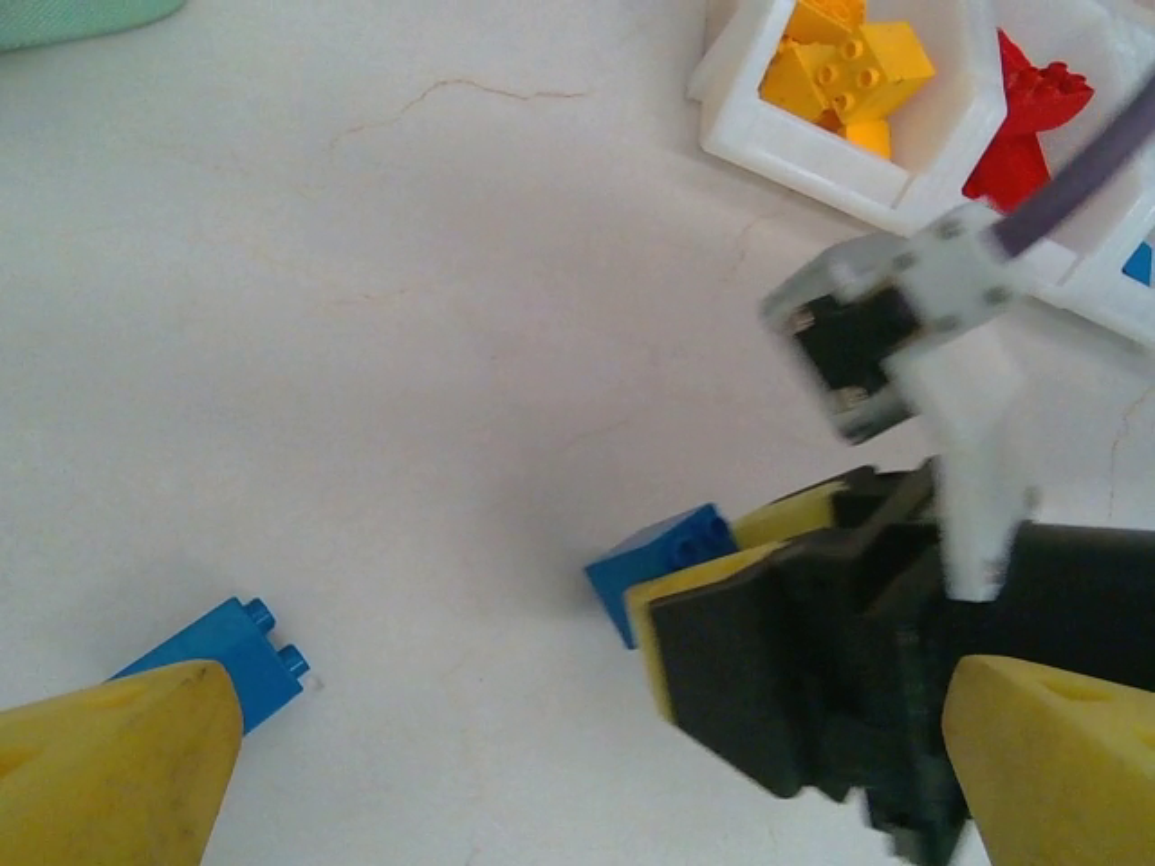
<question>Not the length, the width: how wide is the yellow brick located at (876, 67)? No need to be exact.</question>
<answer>5cm</answer>
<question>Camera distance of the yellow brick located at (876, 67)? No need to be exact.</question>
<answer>33cm</answer>
